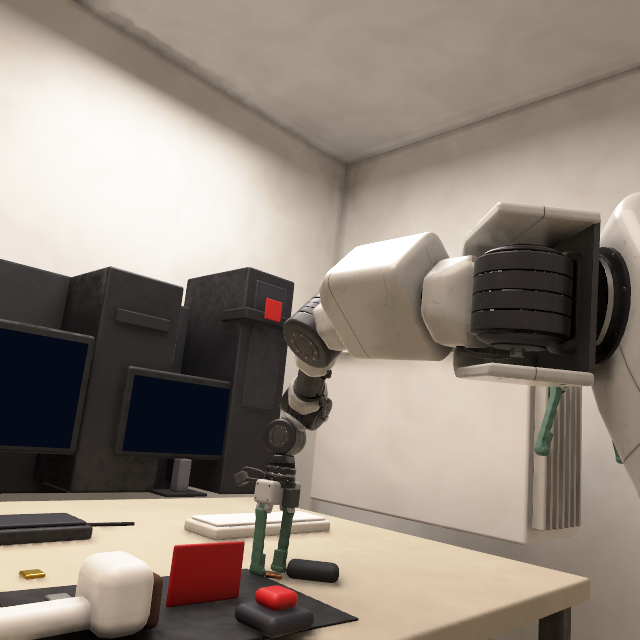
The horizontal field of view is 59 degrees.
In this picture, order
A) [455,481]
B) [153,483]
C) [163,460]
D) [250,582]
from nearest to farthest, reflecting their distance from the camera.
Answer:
1. [250,582]
2. [455,481]
3. [153,483]
4. [163,460]

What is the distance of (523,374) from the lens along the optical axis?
580mm

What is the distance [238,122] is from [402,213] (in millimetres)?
1183

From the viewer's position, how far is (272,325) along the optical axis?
7.971 feet

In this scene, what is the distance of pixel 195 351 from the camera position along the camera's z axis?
2565 millimetres

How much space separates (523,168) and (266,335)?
1.78 m

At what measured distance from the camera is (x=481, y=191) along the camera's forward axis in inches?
129.98

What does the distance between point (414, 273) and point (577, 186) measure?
259.8 cm

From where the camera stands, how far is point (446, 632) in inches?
35.85

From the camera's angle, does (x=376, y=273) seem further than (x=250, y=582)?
No

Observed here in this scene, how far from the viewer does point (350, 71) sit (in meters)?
3.08

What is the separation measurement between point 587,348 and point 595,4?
2510 mm

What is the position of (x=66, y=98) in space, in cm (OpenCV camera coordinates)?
(-121.2, -105.9, 269.1)

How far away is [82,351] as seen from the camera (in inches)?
74.78

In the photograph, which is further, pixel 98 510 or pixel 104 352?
pixel 104 352

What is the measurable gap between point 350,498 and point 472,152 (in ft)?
7.30

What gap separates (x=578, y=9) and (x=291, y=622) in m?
2.75

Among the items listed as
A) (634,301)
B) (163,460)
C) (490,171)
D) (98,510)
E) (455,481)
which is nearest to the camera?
(634,301)

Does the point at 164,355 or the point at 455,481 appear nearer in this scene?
the point at 455,481

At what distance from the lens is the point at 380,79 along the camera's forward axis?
3119 millimetres

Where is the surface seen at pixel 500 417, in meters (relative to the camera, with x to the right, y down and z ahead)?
(0.603, 0.326, 1.881)

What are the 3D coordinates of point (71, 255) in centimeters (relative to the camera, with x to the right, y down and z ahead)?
(-117.4, -30.5, 266.0)

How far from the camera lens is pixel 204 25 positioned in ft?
9.28
